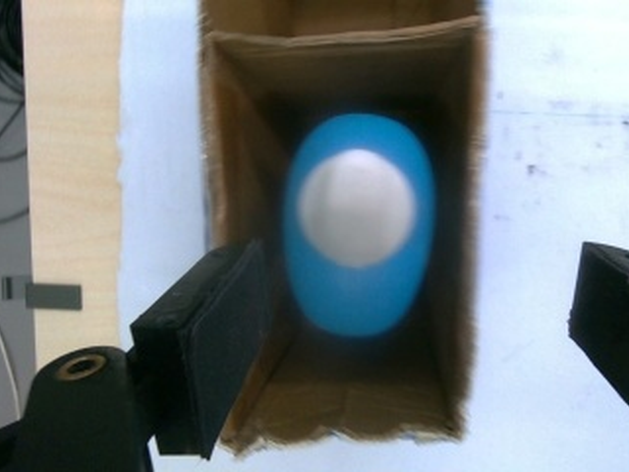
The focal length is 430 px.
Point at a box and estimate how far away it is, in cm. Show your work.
Position in the image: (309, 59)
Edge pixels: (215, 227), (474, 227)
Size in pixels = 474 - 215 = 259 px
Actual size: about 9.5 cm
Depth = focal length * actual size / size in pixels = 430 * 9.5 / 259 = 15.8 cm
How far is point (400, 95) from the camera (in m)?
0.24
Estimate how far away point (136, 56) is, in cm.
31.6
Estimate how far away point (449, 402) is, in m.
0.17
